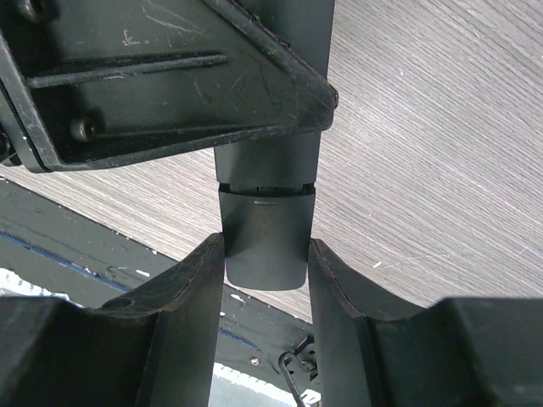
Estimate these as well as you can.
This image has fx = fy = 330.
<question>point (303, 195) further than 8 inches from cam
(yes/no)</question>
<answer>No.</answer>
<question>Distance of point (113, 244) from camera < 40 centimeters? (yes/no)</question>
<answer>Yes.</answer>
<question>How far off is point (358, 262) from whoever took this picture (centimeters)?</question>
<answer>30.0 centimeters.</answer>
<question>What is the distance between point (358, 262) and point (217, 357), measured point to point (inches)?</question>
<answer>7.6 inches.</answer>
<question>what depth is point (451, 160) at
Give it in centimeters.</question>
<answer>25.1 centimeters.</answer>
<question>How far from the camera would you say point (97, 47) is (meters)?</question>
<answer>0.084 meters.</answer>
